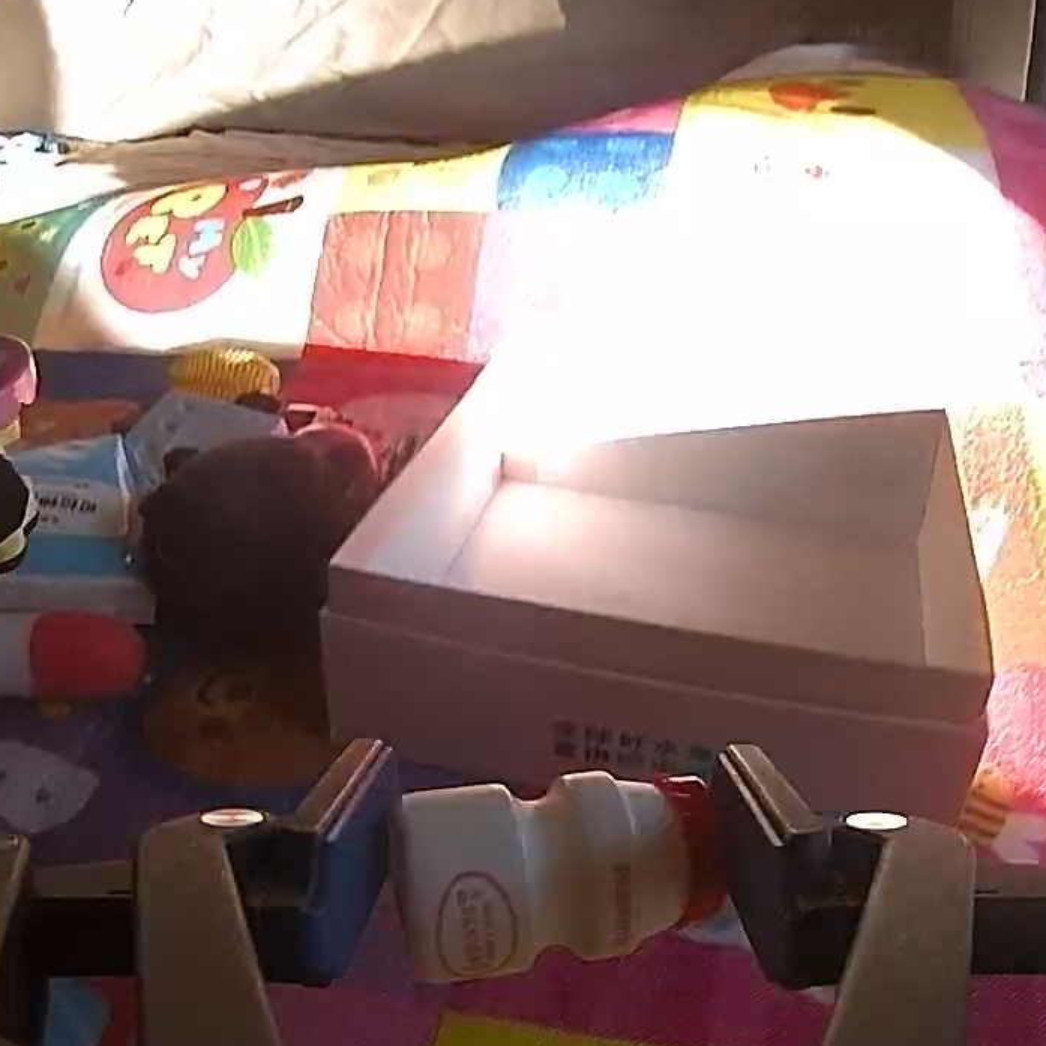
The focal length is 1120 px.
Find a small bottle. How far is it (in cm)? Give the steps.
Location: (589, 868)
Edge pixels: (397, 891), (718, 854)
Apparent size = sqrt((718 - 397)^2 + (891 - 854)^2) = 323 px
Real size: about 3.4 cm
Depth = focal length * real size / apparent size = 1120 * 3.4 / 323 = 11.8 cm
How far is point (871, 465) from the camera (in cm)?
46.4
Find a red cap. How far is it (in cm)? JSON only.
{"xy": [80, 658], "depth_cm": 34.2}
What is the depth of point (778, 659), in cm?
29.7
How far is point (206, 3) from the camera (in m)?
1.653
